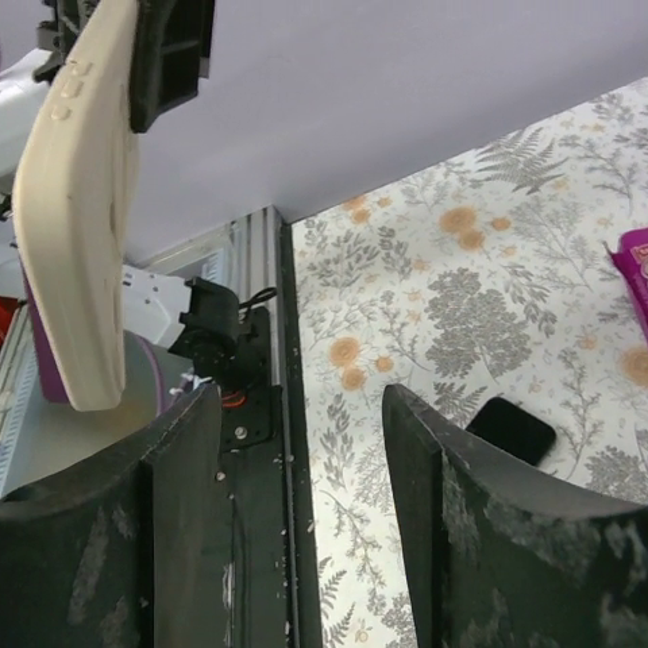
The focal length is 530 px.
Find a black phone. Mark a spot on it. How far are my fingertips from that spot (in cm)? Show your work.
Where the fingertips would meet: pixel (297, 398), depth ≈ 14.9 cm
Black phone: pixel (501, 421), depth ≈ 49.3 cm
Ahead = object depth - fingertip depth = 49.3 - 14.9 = 34.4 cm
Right of the fingertips ≈ 18.7 cm
Down from the fingertips ≈ 6.7 cm
Straight-line distance = sqrt(ahead^2 + right^2 + down^2) = sqrt(34.4^2 + 18.7^2 + 6.7^2) = 39.7 cm
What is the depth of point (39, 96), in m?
0.34
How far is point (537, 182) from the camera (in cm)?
63.6
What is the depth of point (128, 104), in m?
0.19
